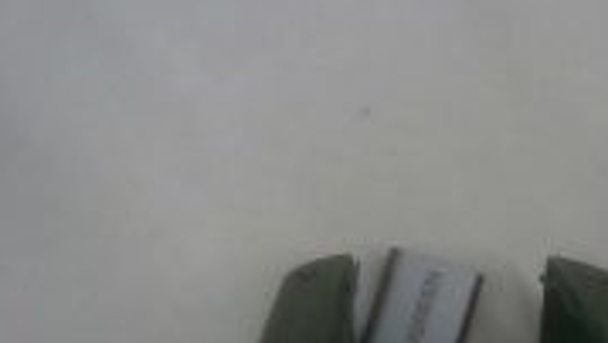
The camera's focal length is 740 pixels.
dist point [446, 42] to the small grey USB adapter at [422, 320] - 2.1 inches
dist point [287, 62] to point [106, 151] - 1.3 inches
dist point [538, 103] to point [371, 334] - 2.1 inches
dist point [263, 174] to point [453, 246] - 1.3 inches
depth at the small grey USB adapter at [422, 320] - 3.6 inches
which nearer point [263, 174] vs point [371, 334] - point [371, 334]
